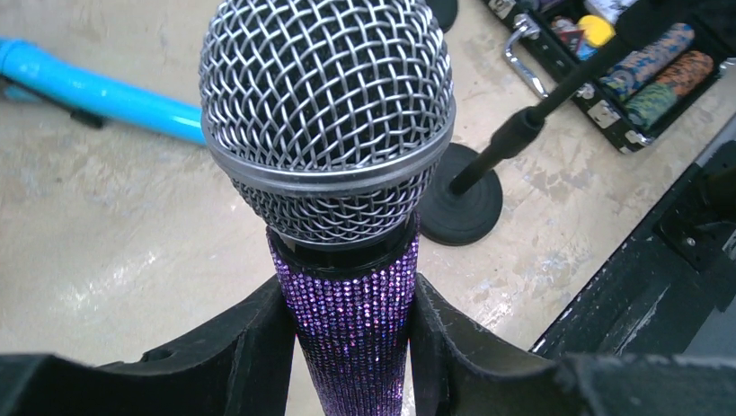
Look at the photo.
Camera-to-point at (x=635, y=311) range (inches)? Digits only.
15.4
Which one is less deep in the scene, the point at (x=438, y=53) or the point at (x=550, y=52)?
point at (x=438, y=53)
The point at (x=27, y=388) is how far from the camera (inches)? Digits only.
1.3
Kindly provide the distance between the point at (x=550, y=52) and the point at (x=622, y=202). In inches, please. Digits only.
7.7
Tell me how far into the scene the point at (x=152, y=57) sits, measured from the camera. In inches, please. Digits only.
15.2
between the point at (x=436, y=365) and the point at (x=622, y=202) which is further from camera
point at (x=622, y=202)
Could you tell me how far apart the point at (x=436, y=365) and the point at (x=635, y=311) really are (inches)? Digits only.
16.2
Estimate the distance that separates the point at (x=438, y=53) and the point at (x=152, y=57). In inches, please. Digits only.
16.1
